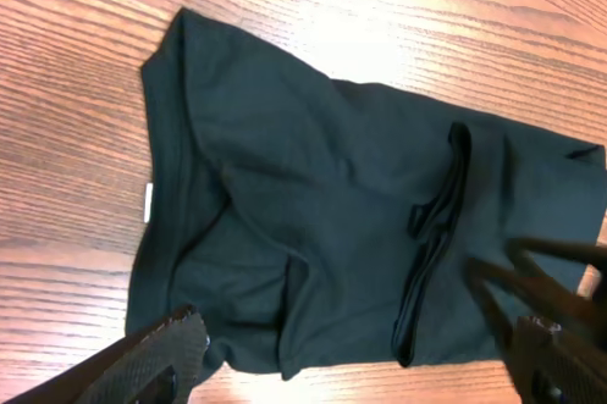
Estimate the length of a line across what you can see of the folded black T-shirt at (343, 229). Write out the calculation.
Real size ≈ 24.0 cm
Edges: (296, 374), (391, 88)
Size in pixels = √((391 − 296)² + (374 − 88)²) = 301 px
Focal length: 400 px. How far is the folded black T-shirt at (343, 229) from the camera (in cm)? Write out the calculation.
Depth = focal length × real size / size in pixels = 400 × 24.0 / 301 = 31.9 cm
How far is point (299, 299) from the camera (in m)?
0.302
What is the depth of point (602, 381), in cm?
6.1
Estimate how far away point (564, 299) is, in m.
0.195
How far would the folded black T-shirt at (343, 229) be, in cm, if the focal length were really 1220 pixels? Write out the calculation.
Depth = focal length × real size / size in pixels = 1220 × 24.0 / 301 = 97.3 cm
